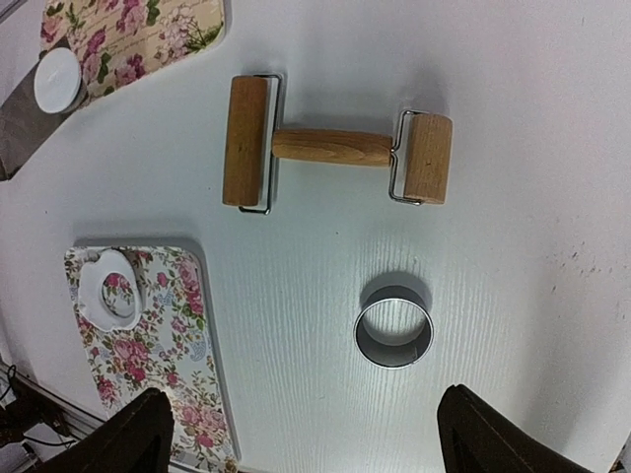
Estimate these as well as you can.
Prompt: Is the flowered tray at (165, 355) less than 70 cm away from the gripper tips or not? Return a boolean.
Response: True

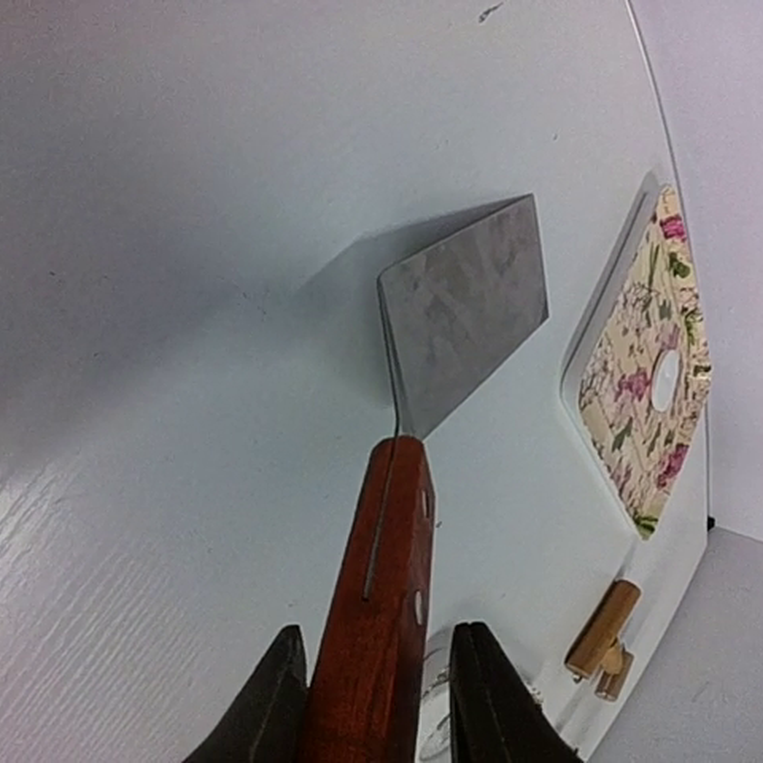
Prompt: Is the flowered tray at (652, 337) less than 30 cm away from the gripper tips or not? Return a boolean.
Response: False

